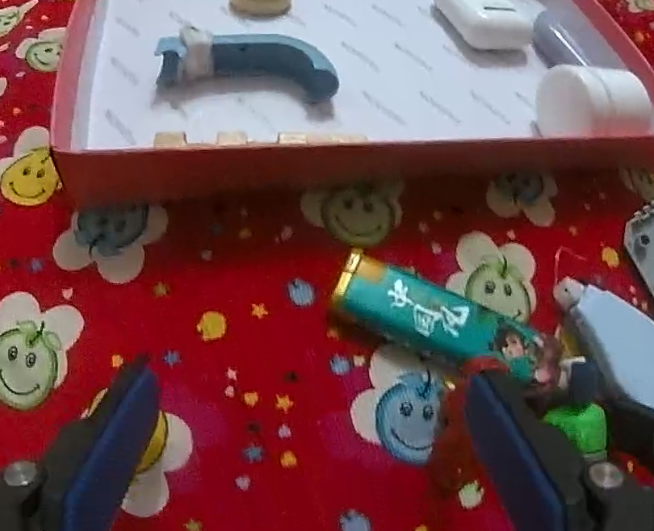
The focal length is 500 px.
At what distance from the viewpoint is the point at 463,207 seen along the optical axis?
183mm

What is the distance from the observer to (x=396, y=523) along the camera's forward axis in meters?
0.13

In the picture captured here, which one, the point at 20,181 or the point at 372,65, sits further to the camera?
the point at 372,65

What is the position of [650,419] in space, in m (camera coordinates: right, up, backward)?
(0.102, -0.049, -0.126)

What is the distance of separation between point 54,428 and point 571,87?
229 mm

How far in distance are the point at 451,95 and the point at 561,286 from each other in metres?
0.10

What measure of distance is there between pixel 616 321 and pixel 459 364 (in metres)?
0.06

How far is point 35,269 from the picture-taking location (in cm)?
14.7

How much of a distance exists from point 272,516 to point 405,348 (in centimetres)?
6.7

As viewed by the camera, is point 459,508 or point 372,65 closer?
point 459,508

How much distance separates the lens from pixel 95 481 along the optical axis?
76mm

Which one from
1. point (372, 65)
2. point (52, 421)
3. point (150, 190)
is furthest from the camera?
point (372, 65)

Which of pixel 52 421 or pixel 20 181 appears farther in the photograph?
pixel 20 181

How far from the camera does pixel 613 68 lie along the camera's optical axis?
23.8 centimetres

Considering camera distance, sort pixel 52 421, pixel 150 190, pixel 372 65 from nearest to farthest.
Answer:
pixel 52 421 → pixel 150 190 → pixel 372 65

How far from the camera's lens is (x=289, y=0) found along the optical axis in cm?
22.2

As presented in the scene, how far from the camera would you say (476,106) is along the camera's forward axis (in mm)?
210

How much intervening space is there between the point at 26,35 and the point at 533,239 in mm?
256

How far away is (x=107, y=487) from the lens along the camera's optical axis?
3.21 inches

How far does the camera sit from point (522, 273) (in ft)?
0.57

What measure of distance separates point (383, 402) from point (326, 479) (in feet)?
0.10

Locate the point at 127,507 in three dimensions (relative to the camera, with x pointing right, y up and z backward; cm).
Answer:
(-5.5, -6.9, -12.0)

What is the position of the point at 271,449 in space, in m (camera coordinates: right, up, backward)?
(-0.015, -0.053, -0.134)
